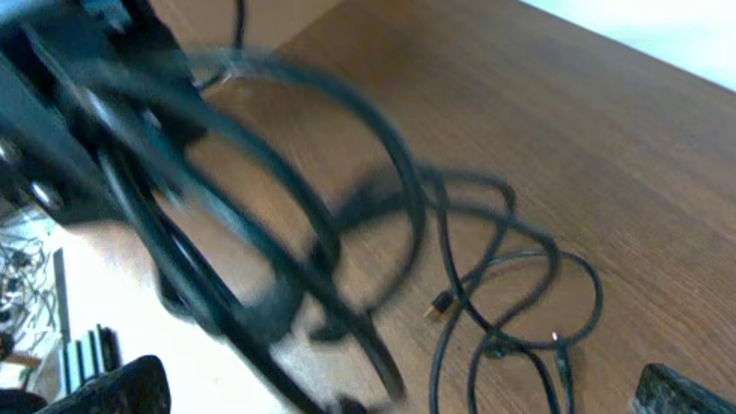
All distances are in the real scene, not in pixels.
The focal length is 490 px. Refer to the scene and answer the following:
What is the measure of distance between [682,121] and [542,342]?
0.282 metres

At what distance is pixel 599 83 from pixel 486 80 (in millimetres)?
146

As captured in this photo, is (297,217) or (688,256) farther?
(297,217)

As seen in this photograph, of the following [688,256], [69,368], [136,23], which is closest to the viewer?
[136,23]

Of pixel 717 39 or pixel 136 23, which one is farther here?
pixel 717 39

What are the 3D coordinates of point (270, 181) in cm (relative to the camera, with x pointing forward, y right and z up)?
(71.7, -13.8, 3.7)

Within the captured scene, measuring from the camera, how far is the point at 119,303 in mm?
703

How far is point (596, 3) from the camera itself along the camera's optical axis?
1.902ft

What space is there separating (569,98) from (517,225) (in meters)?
0.184

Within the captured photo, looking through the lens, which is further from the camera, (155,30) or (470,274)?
(470,274)

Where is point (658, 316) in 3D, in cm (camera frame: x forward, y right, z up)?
(39.4, 24.7, -9.3)

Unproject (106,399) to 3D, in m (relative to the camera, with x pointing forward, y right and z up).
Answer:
(0.079, -0.041, -0.030)

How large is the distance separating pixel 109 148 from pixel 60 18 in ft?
0.189

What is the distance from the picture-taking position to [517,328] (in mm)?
441

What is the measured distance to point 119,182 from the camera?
0.443 ft

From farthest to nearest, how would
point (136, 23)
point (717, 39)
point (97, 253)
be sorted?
point (97, 253)
point (717, 39)
point (136, 23)

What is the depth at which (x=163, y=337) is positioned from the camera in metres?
0.629

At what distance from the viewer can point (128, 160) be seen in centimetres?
14.1

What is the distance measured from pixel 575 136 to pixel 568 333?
233 mm

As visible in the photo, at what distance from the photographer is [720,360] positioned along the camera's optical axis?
0.356 metres

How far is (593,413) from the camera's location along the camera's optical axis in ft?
1.228

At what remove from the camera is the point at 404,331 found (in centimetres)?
48.9

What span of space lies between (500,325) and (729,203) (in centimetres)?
23.8
